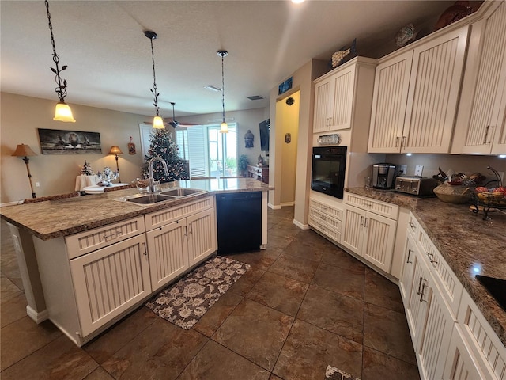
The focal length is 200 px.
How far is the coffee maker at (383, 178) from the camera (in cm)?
242.8
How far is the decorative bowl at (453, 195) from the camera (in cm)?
176.9
